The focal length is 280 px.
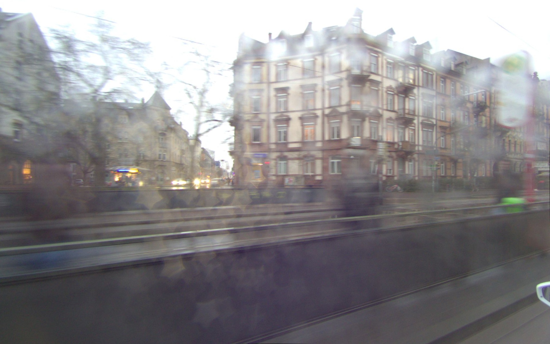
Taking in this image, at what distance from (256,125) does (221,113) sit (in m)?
15.0

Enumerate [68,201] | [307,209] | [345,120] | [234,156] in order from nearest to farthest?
[68,201] < [307,209] < [345,120] < [234,156]

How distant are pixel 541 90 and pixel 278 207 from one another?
8.81 metres

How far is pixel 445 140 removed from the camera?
1542 inches

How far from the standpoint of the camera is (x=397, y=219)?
3.31 metres

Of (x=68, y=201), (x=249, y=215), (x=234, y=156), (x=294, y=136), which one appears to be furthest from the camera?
(x=234, y=156)

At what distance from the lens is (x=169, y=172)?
217 feet

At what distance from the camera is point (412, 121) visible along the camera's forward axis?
35.4 meters

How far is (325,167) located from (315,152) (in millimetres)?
2098

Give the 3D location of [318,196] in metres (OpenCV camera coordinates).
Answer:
(2.14, 1.13, 14.55)

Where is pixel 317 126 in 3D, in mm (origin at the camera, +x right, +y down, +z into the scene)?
(4691, -5292, 32558)

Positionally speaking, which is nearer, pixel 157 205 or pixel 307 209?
pixel 157 205

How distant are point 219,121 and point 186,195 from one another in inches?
394

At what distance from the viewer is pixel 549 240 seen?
5419 mm

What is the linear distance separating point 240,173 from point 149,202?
2068cm

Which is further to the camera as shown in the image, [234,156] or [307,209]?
[234,156]

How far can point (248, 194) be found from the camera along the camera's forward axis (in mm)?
12816

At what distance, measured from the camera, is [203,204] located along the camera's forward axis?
1175 cm

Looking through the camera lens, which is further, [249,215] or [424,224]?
[249,215]

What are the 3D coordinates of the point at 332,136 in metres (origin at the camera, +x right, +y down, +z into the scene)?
(6.19, -4.04, 31.68)

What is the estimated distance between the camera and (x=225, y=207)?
11648 millimetres

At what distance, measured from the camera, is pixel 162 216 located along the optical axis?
9324 millimetres

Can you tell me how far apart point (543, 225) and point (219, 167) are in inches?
1142
